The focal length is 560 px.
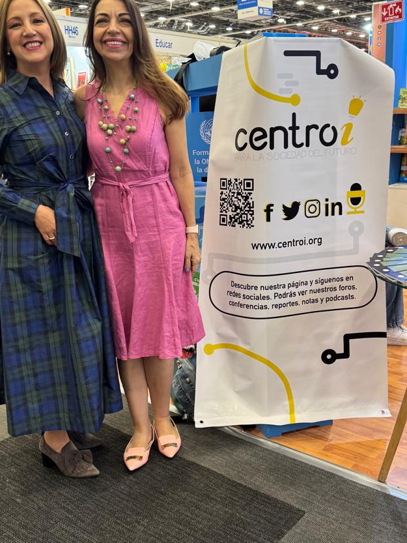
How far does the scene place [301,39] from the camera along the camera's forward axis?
193 cm

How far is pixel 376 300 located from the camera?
2167 millimetres

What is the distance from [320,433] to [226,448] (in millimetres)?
405

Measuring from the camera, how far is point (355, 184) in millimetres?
2098

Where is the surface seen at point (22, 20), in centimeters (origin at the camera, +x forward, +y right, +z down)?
(167, -55, -76)

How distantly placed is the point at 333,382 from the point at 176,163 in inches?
41.2

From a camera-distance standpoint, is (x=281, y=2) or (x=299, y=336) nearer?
(x=299, y=336)

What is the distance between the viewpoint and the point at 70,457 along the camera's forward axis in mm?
2059

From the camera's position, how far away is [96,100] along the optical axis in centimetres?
183

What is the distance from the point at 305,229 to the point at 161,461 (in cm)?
101

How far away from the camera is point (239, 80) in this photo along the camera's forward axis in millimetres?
1976

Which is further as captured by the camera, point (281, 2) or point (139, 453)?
point (281, 2)

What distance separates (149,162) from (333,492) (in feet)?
4.12

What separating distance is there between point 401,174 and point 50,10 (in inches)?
198

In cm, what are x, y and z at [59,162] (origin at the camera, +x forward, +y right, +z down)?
(176, -45, -34)

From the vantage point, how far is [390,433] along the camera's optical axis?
2314 millimetres

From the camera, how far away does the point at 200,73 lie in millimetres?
2307

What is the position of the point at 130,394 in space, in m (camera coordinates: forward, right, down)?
(2.09, -0.27, 0.45)

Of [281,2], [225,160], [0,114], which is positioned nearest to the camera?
[0,114]

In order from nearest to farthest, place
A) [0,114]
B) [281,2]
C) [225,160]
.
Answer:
[0,114] < [225,160] < [281,2]

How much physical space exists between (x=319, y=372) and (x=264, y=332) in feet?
0.94

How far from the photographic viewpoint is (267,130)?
1968 millimetres

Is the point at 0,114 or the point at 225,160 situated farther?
the point at 225,160
